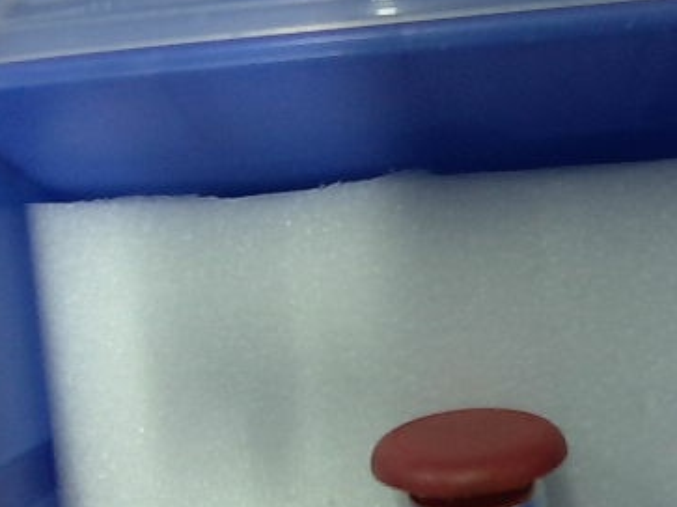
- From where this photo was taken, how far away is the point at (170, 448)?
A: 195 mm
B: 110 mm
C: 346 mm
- A: 195 mm
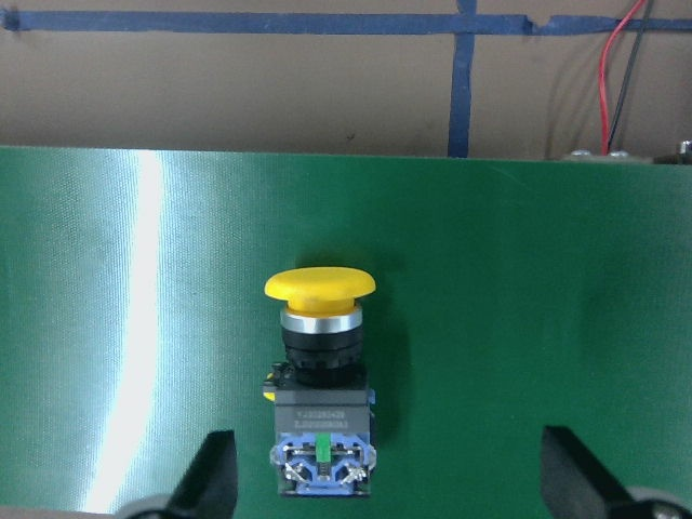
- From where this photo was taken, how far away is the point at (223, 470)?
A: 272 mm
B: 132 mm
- B: 132 mm
